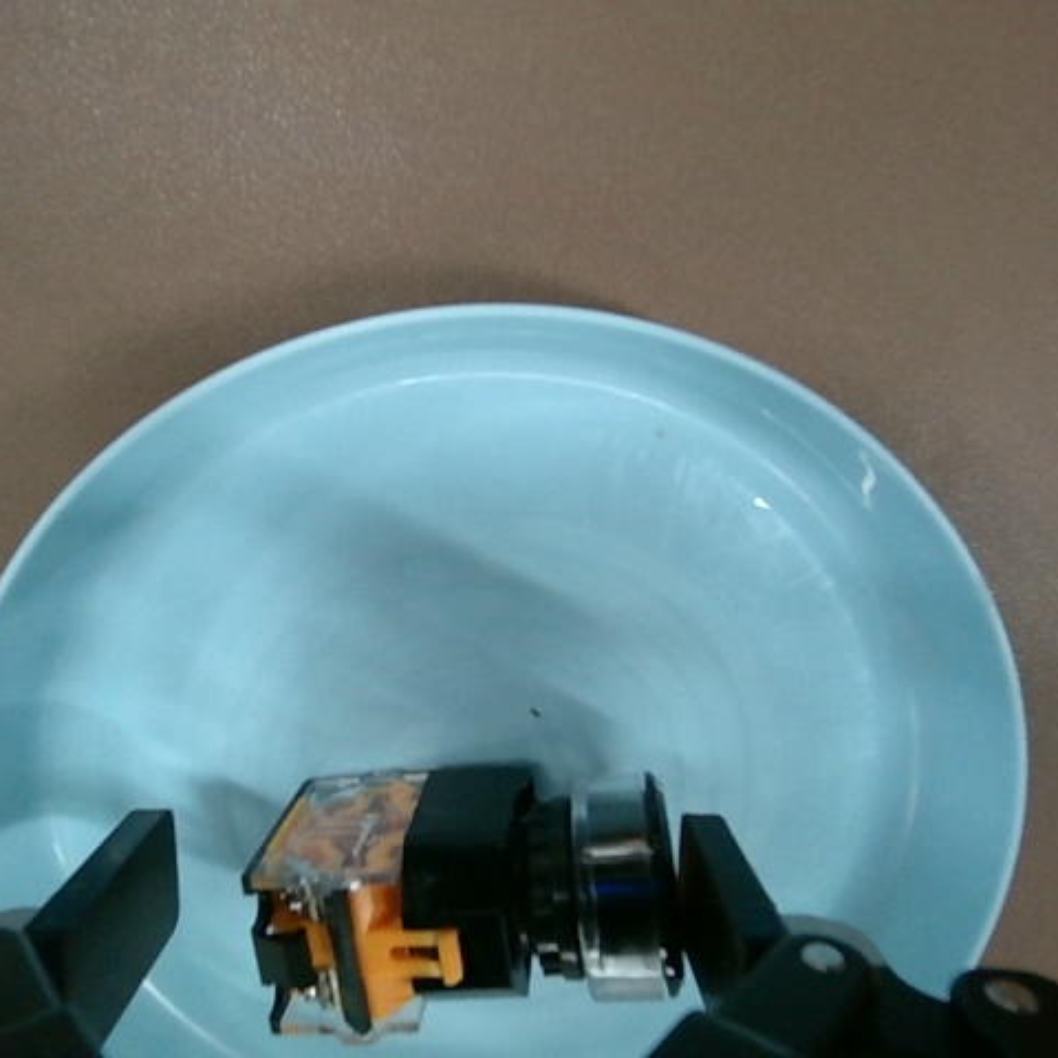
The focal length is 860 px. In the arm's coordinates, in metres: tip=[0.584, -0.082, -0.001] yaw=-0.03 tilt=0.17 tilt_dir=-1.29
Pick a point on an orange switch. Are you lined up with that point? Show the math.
Orange switch: pixel (461, 895)
Where the gripper would land: (427, 861)
Gap right in the picture ≈ 0.006 m
Gap up in the picture ≈ 0.015 m, after correcting for the viewing angle (in raw pixels, the point is below the landing spot)
Picture right, in the arm's axes = (cos(yaw), sin(yaw)) = (cos(-0.03), sin(-0.03)) = (1.000, -0.030)
Picture up, in the arm's axes = (-sin(yaw), cos(yaw)) = (0.030, 1.000)
Move = gap right × picture right + gap up × picture up = 0.006 × (1.000, -0.030) + 0.015 × (0.030, 1.000) = (0.006, 0.015) m
Goal = tip + move = (0.584, -0.082) + (0.006, 0.015) = (0.590, -0.067) m
Distance to move = √(0.006² + 0.015²) = 0.016 m
Lined up (within 0.02 m)? 0.016 < 0.02, so yes
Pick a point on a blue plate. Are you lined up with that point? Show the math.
Blue plate: pixel (477, 530)
Where the gripper would land: (427, 861)
Gap right in the picture ≈ 0.011 m
Gap up in the picture ≈ 0.065 m
Picture right, in the arm's axes = (cos(yaw), sin(yaw)) = (cos(-0.03), sin(-0.03)) = (1.000, -0.030)
Picture up, in the arm's axes = (-sin(yaw), cos(yaw)) = (0.030, 1.000)
Move = gap right × picture right + gap up × picture up = 0.011 × (1.000, -0.030) + 0.065 × (0.030, 1.000) = (0.013, 0.065) m
Goal = tip + move = (0.584, -0.082) + (0.013, 0.065) = (0.597, -0.017) m
Distance to move = √(0.013² + 0.065²) = 0.066 m
Lined up (within 0.02 m)? 0.066 ≥ 0.02, so no
